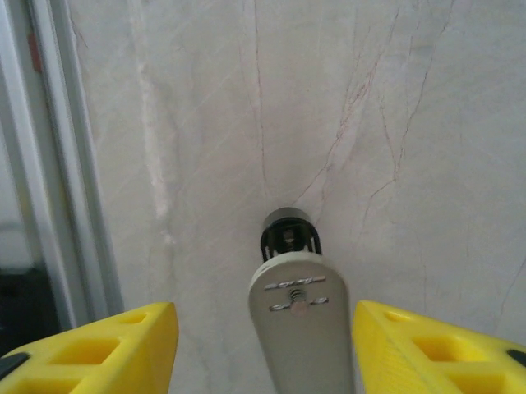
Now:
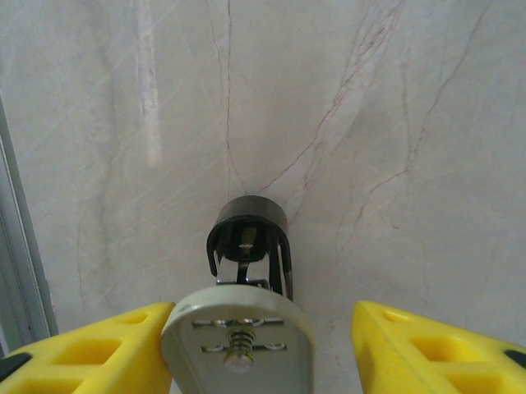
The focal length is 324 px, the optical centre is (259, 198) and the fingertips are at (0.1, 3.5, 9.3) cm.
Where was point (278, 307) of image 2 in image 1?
[324, 261]
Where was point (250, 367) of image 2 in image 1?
[307, 310]
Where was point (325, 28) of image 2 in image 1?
[325, 88]
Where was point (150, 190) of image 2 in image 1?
[207, 213]
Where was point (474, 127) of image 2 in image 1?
[436, 144]
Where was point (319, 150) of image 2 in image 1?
[330, 171]
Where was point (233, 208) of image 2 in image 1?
[275, 216]
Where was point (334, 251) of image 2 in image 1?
[350, 245]
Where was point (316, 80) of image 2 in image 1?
[323, 123]
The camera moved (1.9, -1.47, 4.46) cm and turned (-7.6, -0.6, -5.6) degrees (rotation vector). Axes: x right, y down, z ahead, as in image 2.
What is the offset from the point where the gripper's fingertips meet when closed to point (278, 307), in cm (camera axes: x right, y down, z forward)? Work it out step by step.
Match in image 1: (324, 261)
Lens distortion: small
Corrected for the turn = (324, 261) rotated by (7.6, 0.6, 5.6) degrees = (322, 223)
Parallax in y = 223 − 307 = -84 px
Pixels from centre = 223 − 198 = 25 px
Depth = (focal length × move down − pixels from centre × move ahead) ÷ parallax = (324 × (-1.47) − 25 × 4.46) ÷ (-84) = (-476.28 − 111.5) ÷ (-84) = -587.78 ÷ (-84) = 7.0 cm
Right of the camera = (x − centre x) × depth ÷ focal length = (278 − 259) × 7.0 ÷ 324 = 0.4 cm
Down from the camera = (y − centre y) × depth ÷ focal length = (307 − 198) × 7.0 ÷ 324 = 2.4 cm
Offset = (right, down, depth) − fingertips = (0.4, 2.4, 7.0) − (0.1, 3.5, 9.3) = (0.3, -1.1, -2.3) cm
Between the fingers? no
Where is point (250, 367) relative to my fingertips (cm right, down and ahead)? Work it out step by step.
Match in image 1: (307, 310)
Lens distortion: small
Corrected for the turn = (307, 310) rotated by (7.6, 0.6, 5.6) degrees = (300, 268)
Parallax in y = 268 − 367 = -99 px
Pixels from centre = 268 − 198 = 70 px
Depth = (focal length × move down − pixels from centre × move ahead) ÷ parallax = (324 × (-1.47) − 70 × 4.46) ÷ (-99) = (-476.28 − 312.2) ÷ (-99) = -788.48 ÷ (-99) = 8.0 cm
Right of the camera = (x − centre x) × depth ÷ focal length = (250 − 259) × 8.0 ÷ 324 = -0.2 cm
Down from the camera = (y − centre y) × depth ÷ focal length = (367 − 198) × 8.0 ÷ 324 = 4.2 cm
Offset = (right, down, depth) − fingertips = (-0.2, 4.2, 8.0) − (0.1, 3.5, 9.3) = (-0.3, 0.7, -1.3) cm
Between the fingers? yes
